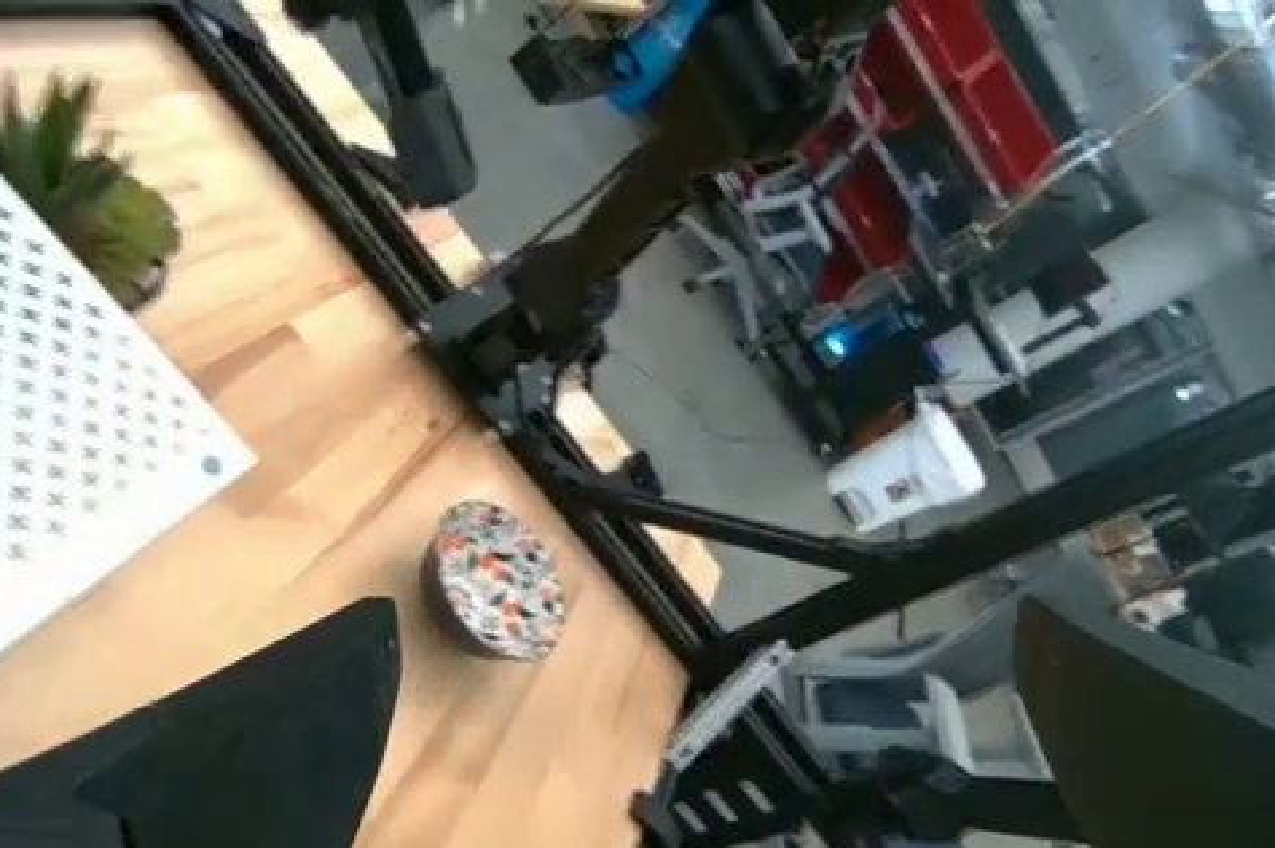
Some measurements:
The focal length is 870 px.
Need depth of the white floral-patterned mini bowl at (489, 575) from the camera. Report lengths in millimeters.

About 668 mm from the camera.

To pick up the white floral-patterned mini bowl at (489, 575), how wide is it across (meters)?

The white floral-patterned mini bowl at (489, 575): about 0.122 m.

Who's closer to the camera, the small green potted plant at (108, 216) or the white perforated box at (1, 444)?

The white perforated box.

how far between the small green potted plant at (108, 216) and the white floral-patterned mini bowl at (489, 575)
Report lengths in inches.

They're about 13.4 in apart.

